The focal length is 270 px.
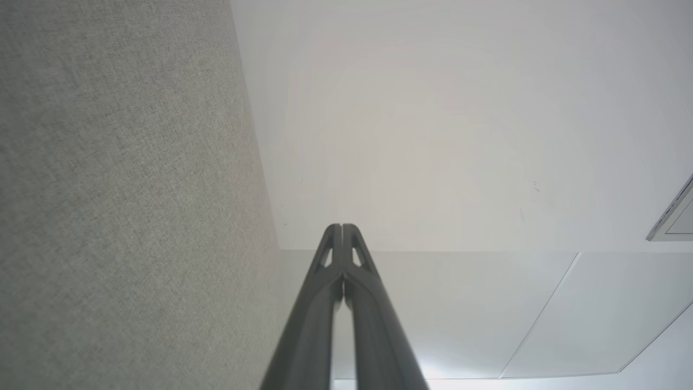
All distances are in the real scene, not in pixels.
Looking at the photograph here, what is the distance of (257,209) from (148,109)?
0.230 m

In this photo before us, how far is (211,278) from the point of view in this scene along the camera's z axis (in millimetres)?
248

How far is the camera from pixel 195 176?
229 mm

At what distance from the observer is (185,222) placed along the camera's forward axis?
0.209 meters

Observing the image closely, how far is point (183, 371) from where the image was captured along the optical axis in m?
0.197

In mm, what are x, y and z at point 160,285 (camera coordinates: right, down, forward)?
(-127, 68, 178)

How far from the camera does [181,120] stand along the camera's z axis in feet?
0.690

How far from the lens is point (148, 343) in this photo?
0.547 ft

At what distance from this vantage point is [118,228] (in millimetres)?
148

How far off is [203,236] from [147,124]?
0.353ft

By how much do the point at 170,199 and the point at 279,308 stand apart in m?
0.370

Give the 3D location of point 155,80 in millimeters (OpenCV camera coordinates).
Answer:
(-132, -75, 181)

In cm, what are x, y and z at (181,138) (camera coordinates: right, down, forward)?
(-13.0, -3.8, 20.9)

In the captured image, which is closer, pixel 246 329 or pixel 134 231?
pixel 134 231

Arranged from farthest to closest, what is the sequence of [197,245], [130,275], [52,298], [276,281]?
[276,281] > [197,245] > [130,275] > [52,298]

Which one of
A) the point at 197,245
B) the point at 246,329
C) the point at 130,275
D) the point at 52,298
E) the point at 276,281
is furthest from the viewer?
the point at 276,281

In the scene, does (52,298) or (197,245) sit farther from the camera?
(197,245)

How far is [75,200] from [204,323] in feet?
0.501

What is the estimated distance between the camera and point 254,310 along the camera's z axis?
35.7 cm

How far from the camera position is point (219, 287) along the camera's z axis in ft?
0.864

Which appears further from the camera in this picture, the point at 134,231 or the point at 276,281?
the point at 276,281

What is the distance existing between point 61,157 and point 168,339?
138 millimetres
